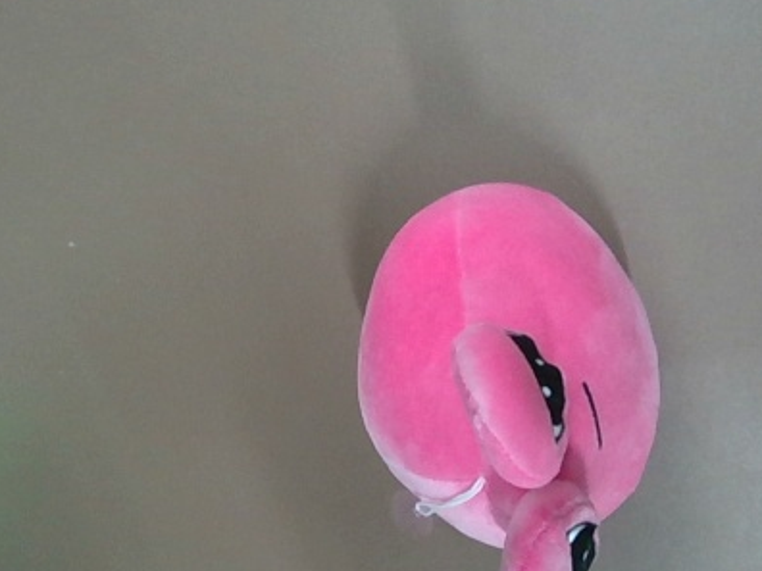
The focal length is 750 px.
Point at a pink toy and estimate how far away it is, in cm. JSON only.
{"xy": [508, 383], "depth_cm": 26.4}
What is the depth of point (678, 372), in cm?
44.3
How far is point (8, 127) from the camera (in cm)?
45.6
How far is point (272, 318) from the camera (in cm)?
47.1
